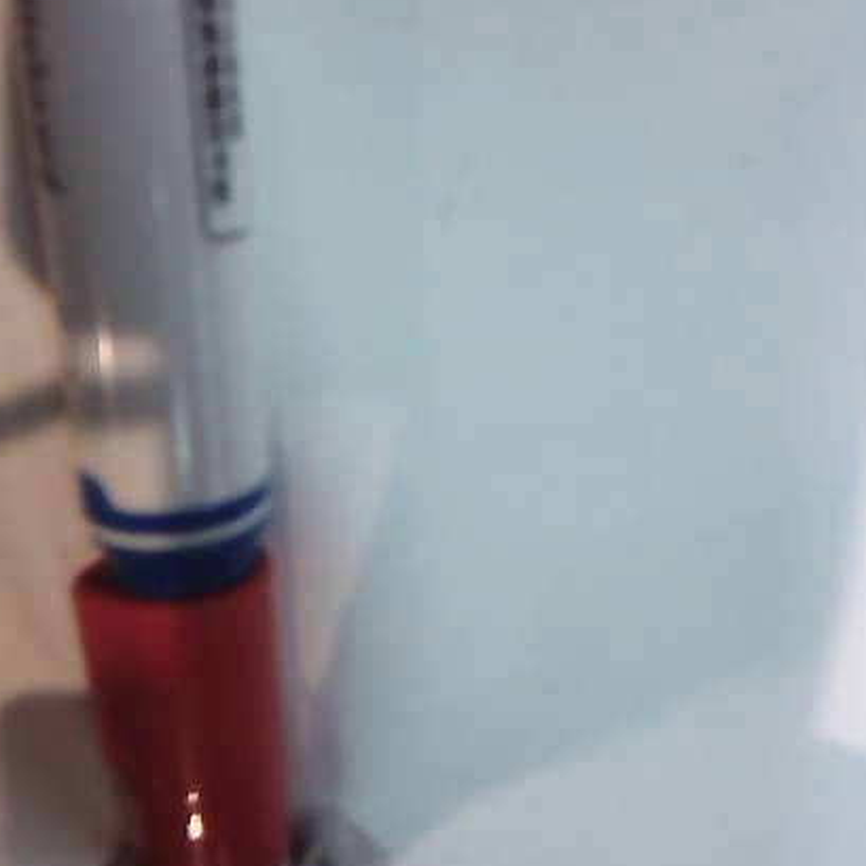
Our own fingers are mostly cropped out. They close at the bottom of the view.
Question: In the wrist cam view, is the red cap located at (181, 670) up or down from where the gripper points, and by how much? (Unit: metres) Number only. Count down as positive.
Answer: -0.028

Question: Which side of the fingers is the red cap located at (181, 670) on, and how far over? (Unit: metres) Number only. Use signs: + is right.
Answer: -0.002

